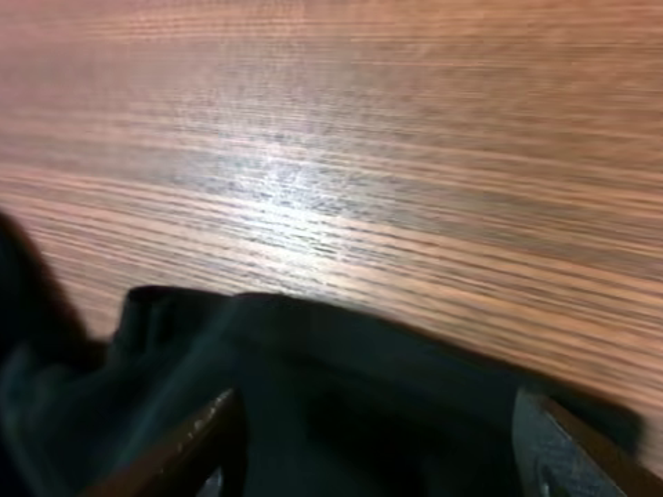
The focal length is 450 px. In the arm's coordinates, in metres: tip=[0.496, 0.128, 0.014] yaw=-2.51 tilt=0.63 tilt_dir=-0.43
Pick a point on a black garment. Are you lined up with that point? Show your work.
Black garment: at (377, 406)
Spot straight below the gripper: (416, 393)
Gap right in the picture ≈ -0.010 m
Gap up in the picture ≈ -0.004 m
Picture right, in the arm's axes = (cos(yaw), sin(yaw)) = (cos(-2.51), sin(-2.51)) = (-0.807, -0.590)
Picture up, in the arm's axes = (-sin(yaw), cos(yaw)) = (0.590, -0.807)
Move = gap right * picture right + gap up * picture up = -0.010 * (-0.807, -0.590) + (-0.004) * (0.590, -0.807) = (0.006, 0.009) m
Goal = tip + move = (0.496, 0.128) + (0.006, 0.009) = (0.502, 0.137) m
Distance to move = sqrt(0.006^2 + 0.009^2) = 0.011 m
Lined up (within 0.02 m)? 0.011 < 0.02, so yes
